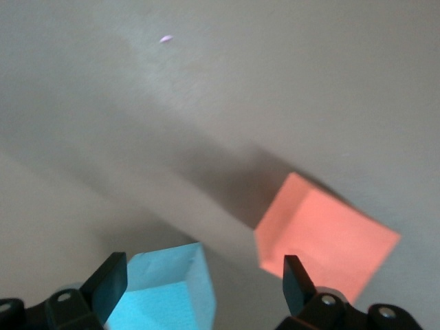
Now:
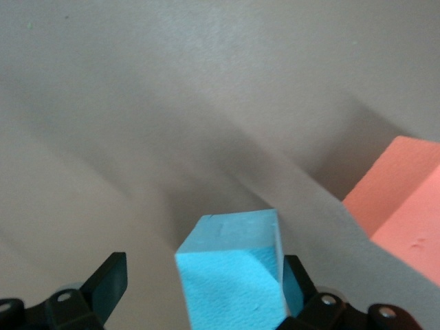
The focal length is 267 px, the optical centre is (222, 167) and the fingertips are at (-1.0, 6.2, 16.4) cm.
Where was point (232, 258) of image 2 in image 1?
[151, 296]
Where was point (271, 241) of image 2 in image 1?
[186, 277]
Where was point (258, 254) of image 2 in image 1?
[174, 290]
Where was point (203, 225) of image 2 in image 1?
[133, 264]
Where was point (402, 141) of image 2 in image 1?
[294, 177]
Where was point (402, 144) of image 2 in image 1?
[293, 180]
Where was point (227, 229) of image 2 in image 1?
[153, 266]
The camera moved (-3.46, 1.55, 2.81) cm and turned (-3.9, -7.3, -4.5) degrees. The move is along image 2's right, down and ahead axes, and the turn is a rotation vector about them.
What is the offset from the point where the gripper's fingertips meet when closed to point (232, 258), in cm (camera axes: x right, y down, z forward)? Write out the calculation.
Match in image 1: (151, 296)
Lens distortion: small
With the camera's turn undone = (151, 296) rotated by (3.9, 7.3, 4.5) degrees = (179, 267)
Disparity in x = 179 - 232 = -53 px
Pixels from centre = 179 - 222 = -43 px
Depth = (focal length * move right - pixels from centre * move ahead) / disparity = (267 * (-3.46) - (-43) * 2.81) / (-53) = (-923.82 - (-120.83)) / (-53) = -802.99 / (-53) = 15.2 cm
Right of the camera = (x - centre x) * depth / focal length = (232 - 222) * 15.2 / 267 = 0.6 cm
Down from the camera = (y - centre y) * depth / focal length = (258 - 167) * 15.2 / 267 = 5.2 cm
From the fingertips = (right, down, depth) - fingertips = (0.6, 5.2, 15.2) - (-1.0, 6.2, 16.4) = (1.6, -1.0, -1.2) cm
Between the fingers? maybe
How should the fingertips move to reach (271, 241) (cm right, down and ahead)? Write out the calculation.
Match in image 1: (186, 277)
Lens distortion: small
With the camera's turn undone = (186, 277) rotated by (3.9, 7.3, 4.5) degrees = (213, 254)
Disparity in x = 213 - 271 = -58 px
Pixels from centre = 213 - 222 = -9 px
Depth = (focal length * move right - pixels from centre * move ahead) / disparity = (267 * (-3.46) - (-9) * 2.81) / (-58) = (-923.82 - (-25.29)) / (-58) = -898.53 / (-58) = 15.5 cm
Right of the camera = (x - centre x) * depth / focal length = (271 - 222) * 15.5 / 267 = 2.8 cm
Down from the camera = (y - centre y) * depth / focal length = (241 - 167) * 15.5 / 267 = 4.3 cm
From the fingertips = (right, down, depth) - fingertips = (2.8, 4.3, 15.5) - (-1.0, 6.2, 16.4) = (3.8, -1.9, -0.9) cm
Between the fingers? no
